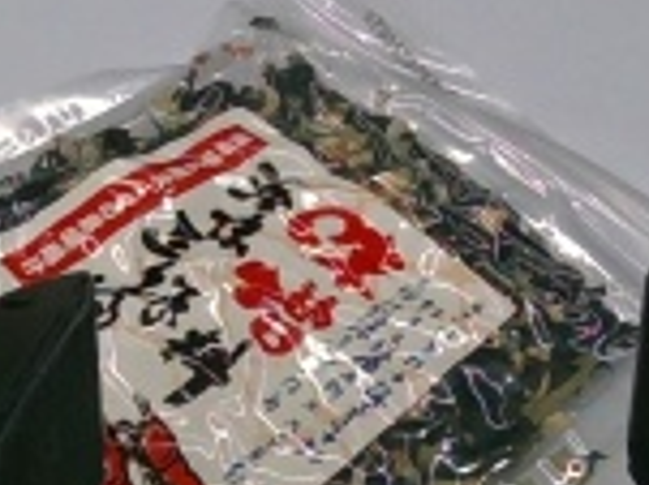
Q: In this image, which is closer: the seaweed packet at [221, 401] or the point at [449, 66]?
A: seaweed packet at [221, 401]
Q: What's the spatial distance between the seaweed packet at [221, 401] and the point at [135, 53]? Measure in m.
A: 0.141
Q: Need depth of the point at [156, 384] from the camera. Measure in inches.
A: 8.0
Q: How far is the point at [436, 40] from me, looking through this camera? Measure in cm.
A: 31.9
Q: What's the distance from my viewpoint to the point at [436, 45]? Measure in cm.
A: 31.8
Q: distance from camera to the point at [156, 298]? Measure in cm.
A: 21.8
